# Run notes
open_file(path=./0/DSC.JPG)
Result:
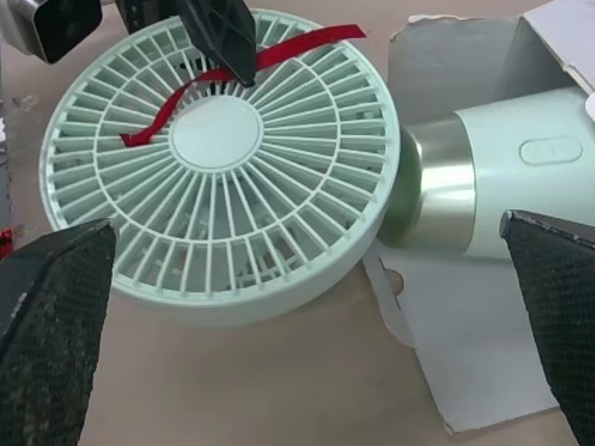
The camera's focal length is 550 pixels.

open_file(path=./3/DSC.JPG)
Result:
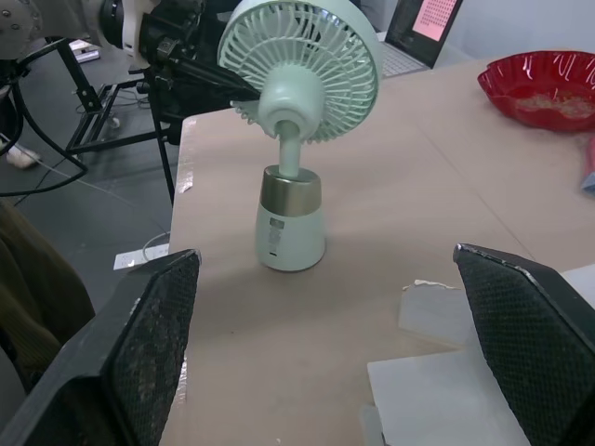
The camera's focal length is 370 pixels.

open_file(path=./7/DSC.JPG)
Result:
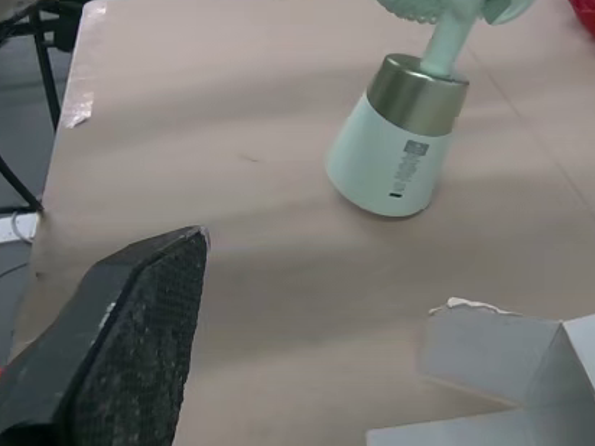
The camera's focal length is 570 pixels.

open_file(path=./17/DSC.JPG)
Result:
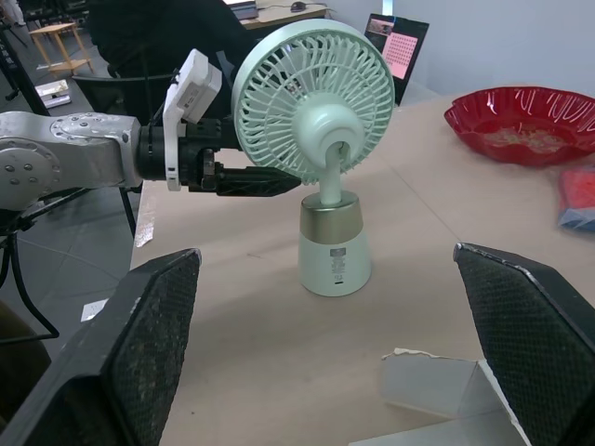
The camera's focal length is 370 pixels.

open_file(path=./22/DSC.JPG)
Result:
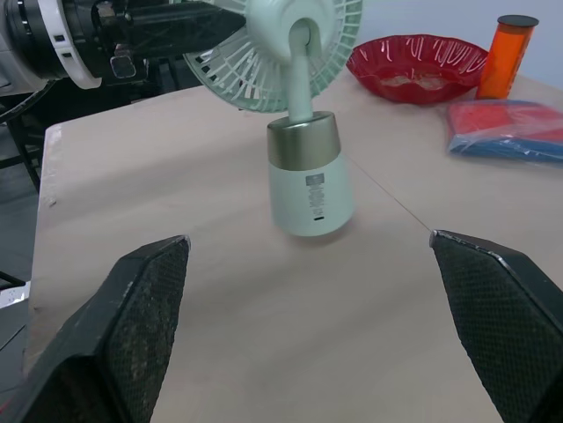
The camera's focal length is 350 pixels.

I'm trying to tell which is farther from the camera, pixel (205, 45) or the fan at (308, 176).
fan at (308, 176)
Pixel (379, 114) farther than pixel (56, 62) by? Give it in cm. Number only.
30.4
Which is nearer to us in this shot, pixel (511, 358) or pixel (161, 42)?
pixel (511, 358)
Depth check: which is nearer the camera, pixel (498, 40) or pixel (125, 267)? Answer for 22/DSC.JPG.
pixel (125, 267)
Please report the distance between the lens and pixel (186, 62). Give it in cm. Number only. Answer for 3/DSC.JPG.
30.3
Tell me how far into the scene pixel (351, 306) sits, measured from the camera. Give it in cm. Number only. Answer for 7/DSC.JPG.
33.9
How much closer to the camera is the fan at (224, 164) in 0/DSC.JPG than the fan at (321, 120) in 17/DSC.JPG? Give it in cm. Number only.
5.6
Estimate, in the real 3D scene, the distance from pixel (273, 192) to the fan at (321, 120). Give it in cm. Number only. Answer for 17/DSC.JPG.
8.6
